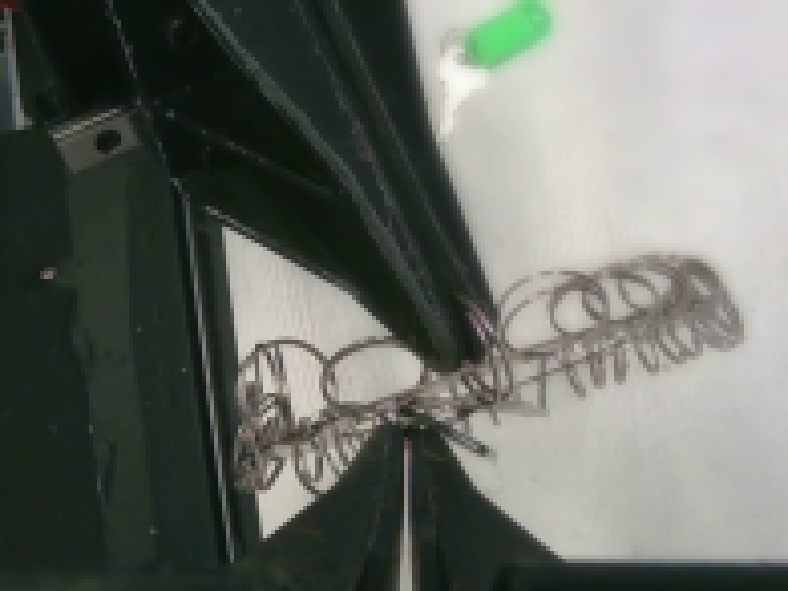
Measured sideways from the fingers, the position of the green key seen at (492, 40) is 4.0 cm right.
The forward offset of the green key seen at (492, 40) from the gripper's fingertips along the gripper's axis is 29.3 cm.
